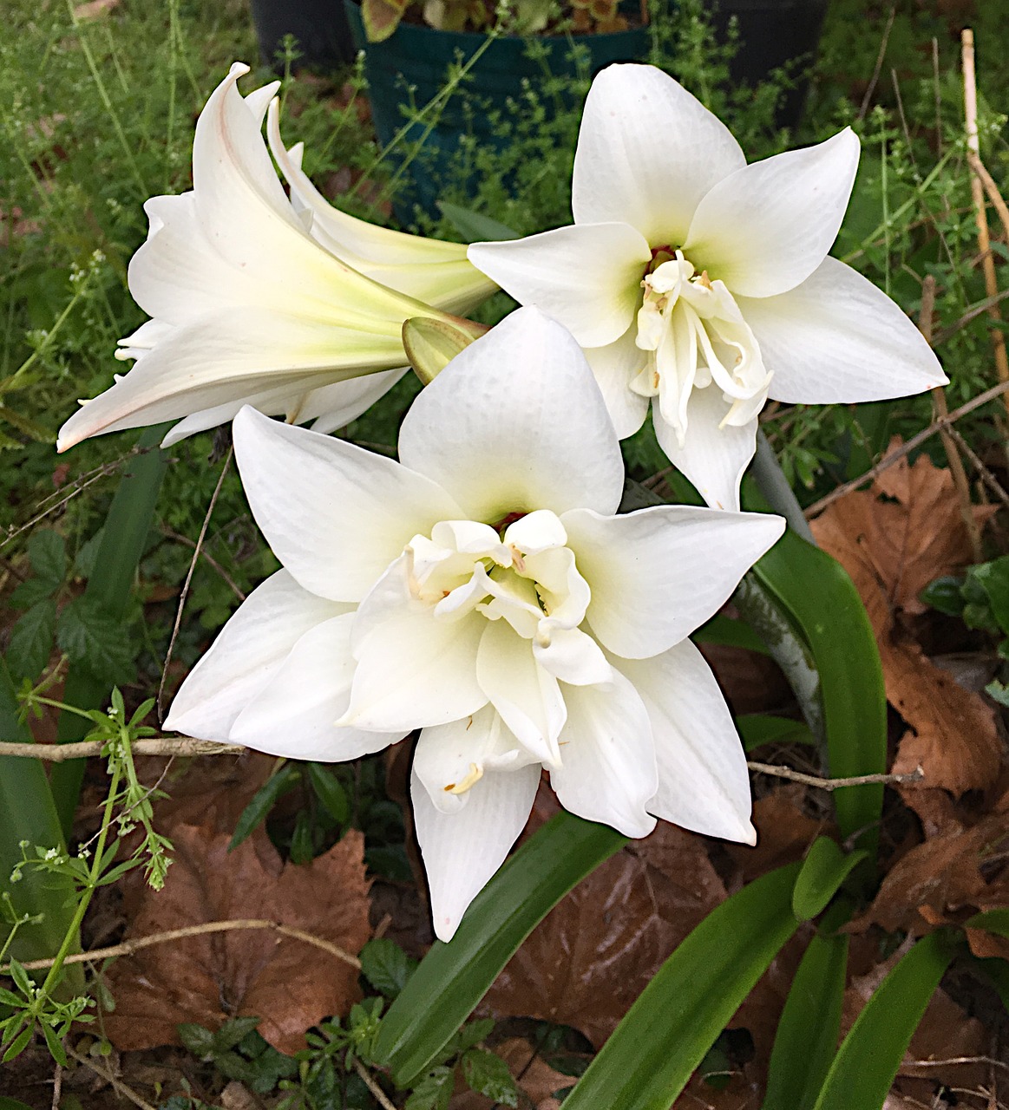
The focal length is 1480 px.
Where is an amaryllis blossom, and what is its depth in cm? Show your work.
Pixel: (485, 615)
Opposite edges: (241, 473), (743, 757)
Span in pixels = √((743 - 241)² + (757 - 473)²) = 577 px
Physical span ≈ 14.6 cm
Distance = focal length · physical span / span in pixels = 1480 · 14.6 / 577 = 37.4 cm
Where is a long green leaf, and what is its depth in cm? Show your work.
Pixel: (110, 597)
Opposite edges: (63, 831), (153, 427)
Span in pixels = √((153 - 63)² + (831 - 427)²) = 414 px
Physical span ≈ 14.8 cm
Distance = focal length · physical span / span in pixels = 1480 · 14.8 / 414 = 52.9 cm
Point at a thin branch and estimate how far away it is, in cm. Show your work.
Pixel: (189, 581)
Opposite edges: (158, 721), (229, 447)
Span in pixels = √((229 - 158)² + (721 - 447)²) = 283 px
Physical span ≈ 8.6 cm
Distance = focal length · physical span / span in pixels = 1480 · 8.6 / 283 = 45.0 cm
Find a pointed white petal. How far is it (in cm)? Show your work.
Pixel: (231, 368)
Opposite edges: (64, 424), (394, 337)
Span in pixels = √((394 - 64)² + (424 - 337)²) = 341 px
Physical span ≈ 9.1 cm
Distance = focal length · physical span / span in pixels = 1480 · 9.1 / 341 = 39.5 cm
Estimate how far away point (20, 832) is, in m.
0.484
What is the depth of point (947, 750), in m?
0.544
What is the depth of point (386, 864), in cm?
57.5
